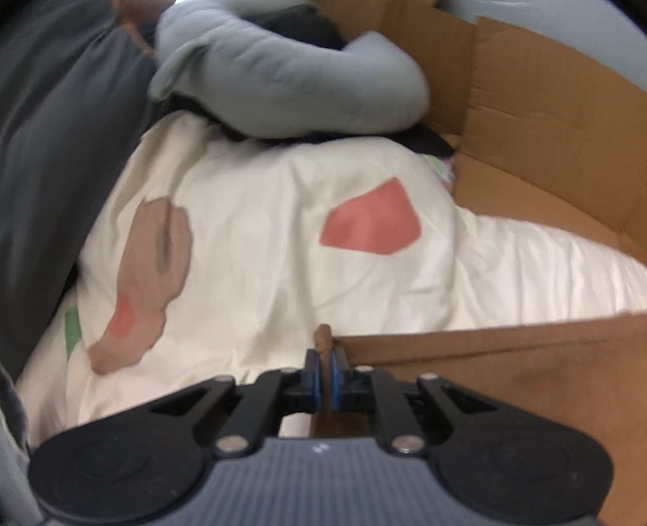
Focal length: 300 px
[request] Which is further off, the brown garment located at x=485, y=364 or the spot at x=476, y=244?
[reply] spot at x=476, y=244
[request] Please tell me the depth of the spot at x=87, y=234 as seen from the camera. Answer in cm.
[reply] 20.6
[request] Say the depth of the spot at x=226, y=208. Answer in cm.
[reply] 19.7
[request] What distance separates the spot at x=254, y=404 from the camera? Answer in cm.
[reply] 7.7
